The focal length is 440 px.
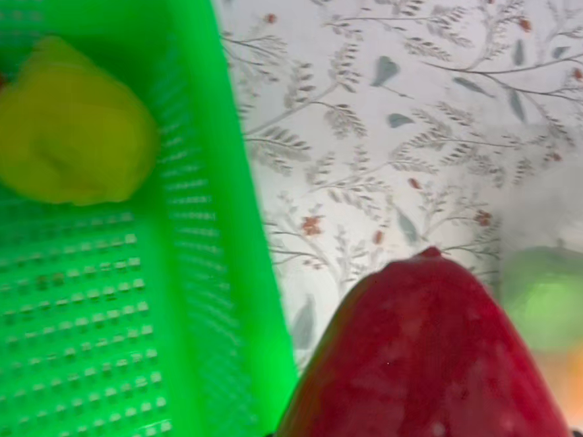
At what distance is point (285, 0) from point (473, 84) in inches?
6.46

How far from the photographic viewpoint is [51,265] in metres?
0.266

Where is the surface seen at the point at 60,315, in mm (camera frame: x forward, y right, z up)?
(262, -107, -44)

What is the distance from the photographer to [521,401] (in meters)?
0.065

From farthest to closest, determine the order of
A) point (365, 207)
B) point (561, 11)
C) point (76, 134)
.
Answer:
1. point (561, 11)
2. point (365, 207)
3. point (76, 134)

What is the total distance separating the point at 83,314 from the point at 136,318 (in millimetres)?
23

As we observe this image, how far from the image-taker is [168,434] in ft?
0.843

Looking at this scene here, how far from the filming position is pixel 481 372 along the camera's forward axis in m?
0.069

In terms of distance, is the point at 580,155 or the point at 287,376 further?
the point at 580,155

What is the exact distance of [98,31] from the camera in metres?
0.261

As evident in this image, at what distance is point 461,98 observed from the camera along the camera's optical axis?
0.349m

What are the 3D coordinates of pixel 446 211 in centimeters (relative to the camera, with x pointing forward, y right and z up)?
(32.2, 11.8, 0.5)

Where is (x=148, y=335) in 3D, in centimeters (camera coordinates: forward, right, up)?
(26.6, -6.9, -5.7)

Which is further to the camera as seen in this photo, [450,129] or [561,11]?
[561,11]

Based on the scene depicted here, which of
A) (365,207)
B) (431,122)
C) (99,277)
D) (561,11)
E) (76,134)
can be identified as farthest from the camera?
(561,11)

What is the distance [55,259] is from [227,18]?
17.2 centimetres

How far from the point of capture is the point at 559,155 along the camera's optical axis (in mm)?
355

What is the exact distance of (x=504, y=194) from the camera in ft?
1.099

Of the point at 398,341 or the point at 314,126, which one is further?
the point at 314,126

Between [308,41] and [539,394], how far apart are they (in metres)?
0.305

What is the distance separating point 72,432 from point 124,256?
80mm

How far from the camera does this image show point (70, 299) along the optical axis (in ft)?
0.868

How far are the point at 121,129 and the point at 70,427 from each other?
13.5 cm
